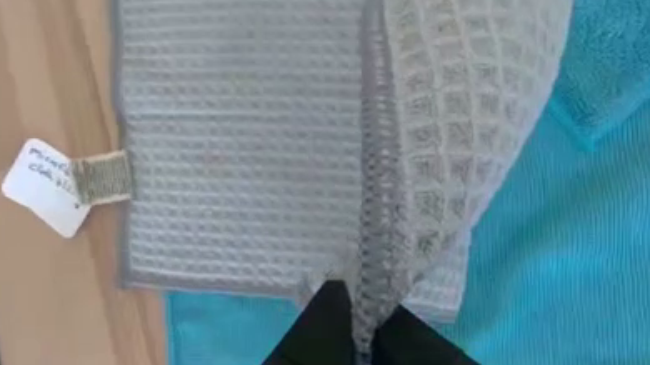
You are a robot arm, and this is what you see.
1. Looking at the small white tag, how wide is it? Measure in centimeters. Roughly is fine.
3 cm
